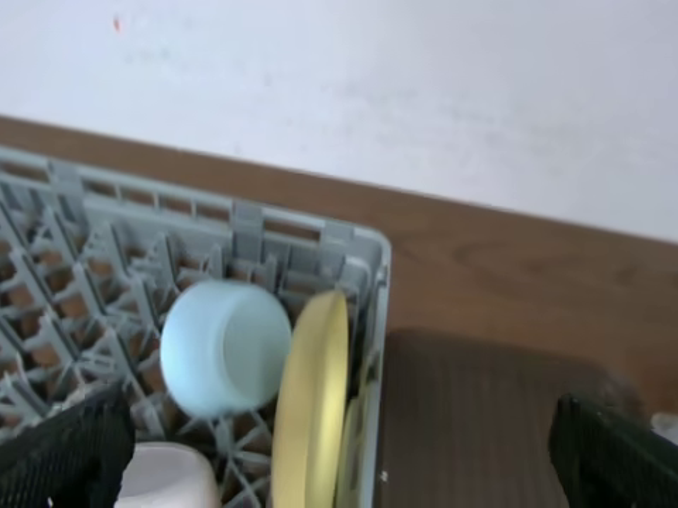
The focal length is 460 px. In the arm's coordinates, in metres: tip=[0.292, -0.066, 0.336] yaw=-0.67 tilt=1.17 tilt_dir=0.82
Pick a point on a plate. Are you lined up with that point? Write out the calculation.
Plate: pixel (311, 402)
Going straight down, the gripper lands: below the image
Error right in the image ≈ 0.015 m
Error up in the image ≈ 0.064 m
Image right, in the arm's axes = (cos(yaw), sin(yaw)) = (cos(-0.67), sin(-0.67)) = (0.784, -0.621)
Image up, in the arm's axes = (-sin(yaw), cos(yaw)) = (0.621, 0.784)
Move = error right × image right + error up × image up = 0.015 × (0.784, -0.621) + 0.064 × (0.621, 0.784) = (0.052, 0.041) m
Target = tip + move = (0.292, -0.066) + (0.052, 0.041) = (0.344, -0.025) m
Length of the move = √(0.052² + 0.041²) = 0.066 m
Lined up (within 0.02 m)? 0.066 ≥ 0.02, so no
